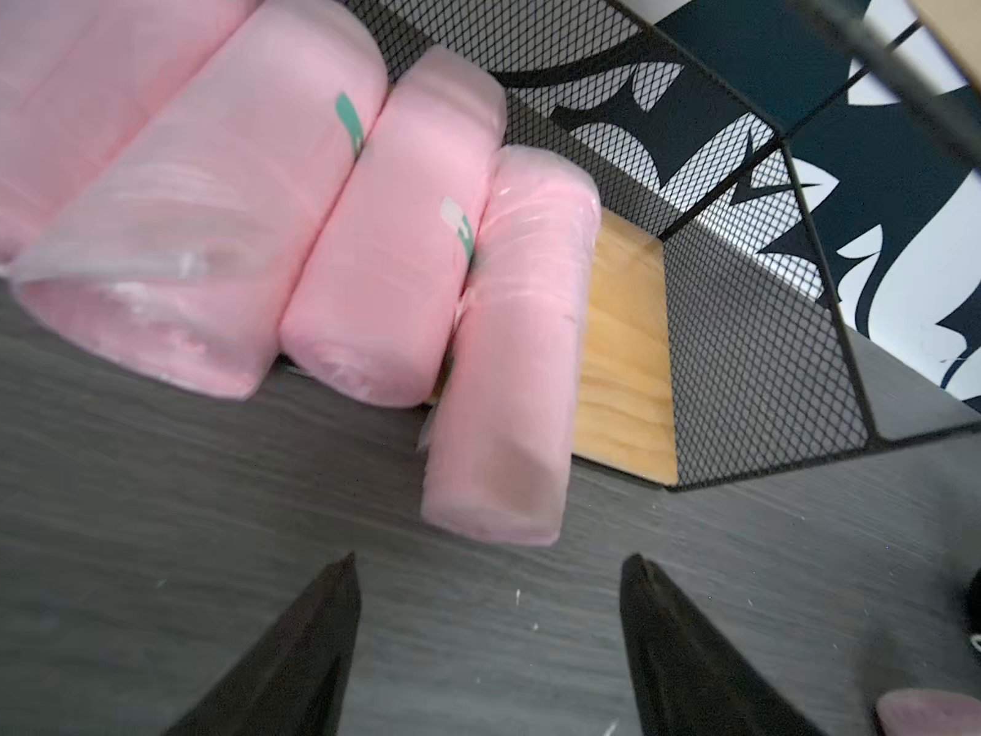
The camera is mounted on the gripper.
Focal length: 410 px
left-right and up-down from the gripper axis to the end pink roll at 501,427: Right by 0.6 centimeters, then up by 1.4 centimeters.
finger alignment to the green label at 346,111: Left by 4.8 centimeters, then up by 9.4 centimeters.
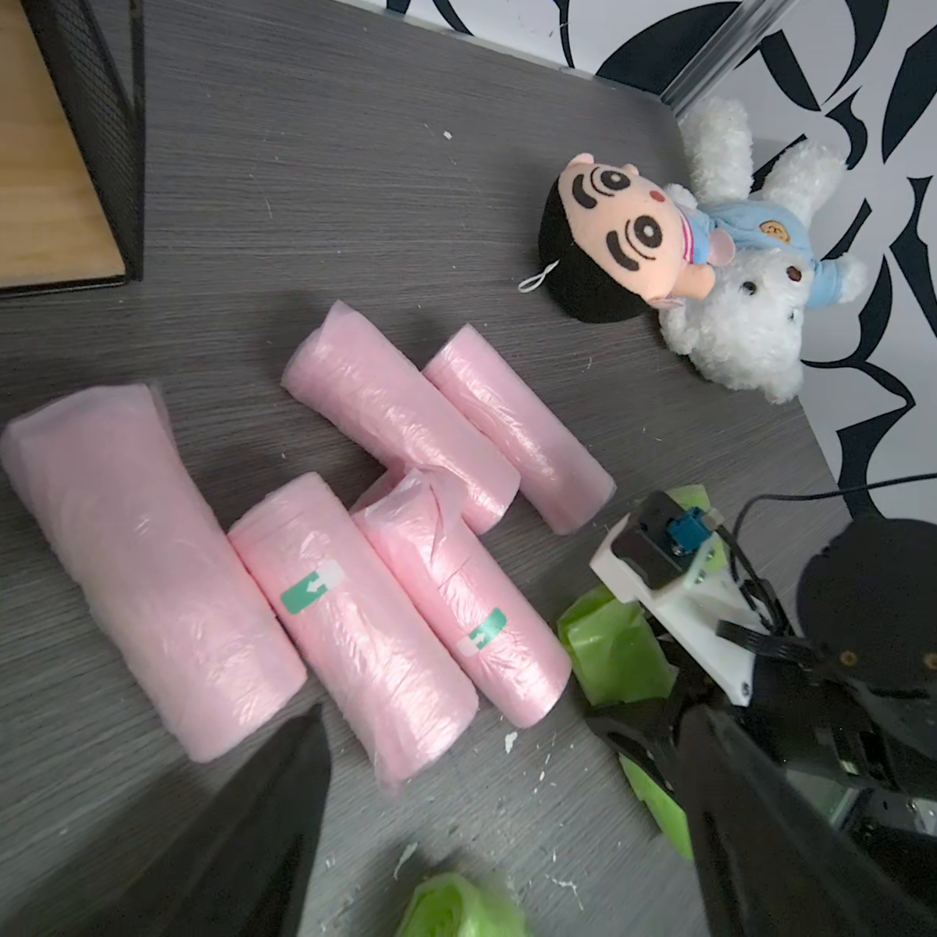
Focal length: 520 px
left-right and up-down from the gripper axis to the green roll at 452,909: Left by 1.9 centimeters, then down by 18.2 centimeters.
